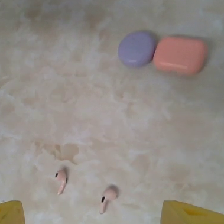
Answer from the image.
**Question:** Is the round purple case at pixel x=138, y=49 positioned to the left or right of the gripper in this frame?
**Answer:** right

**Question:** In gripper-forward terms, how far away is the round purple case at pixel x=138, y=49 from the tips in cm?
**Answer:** 24.6 cm

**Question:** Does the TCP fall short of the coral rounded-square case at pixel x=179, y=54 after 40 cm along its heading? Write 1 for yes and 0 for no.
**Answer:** 0

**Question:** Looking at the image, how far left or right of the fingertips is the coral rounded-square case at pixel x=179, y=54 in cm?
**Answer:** right 10.7 cm

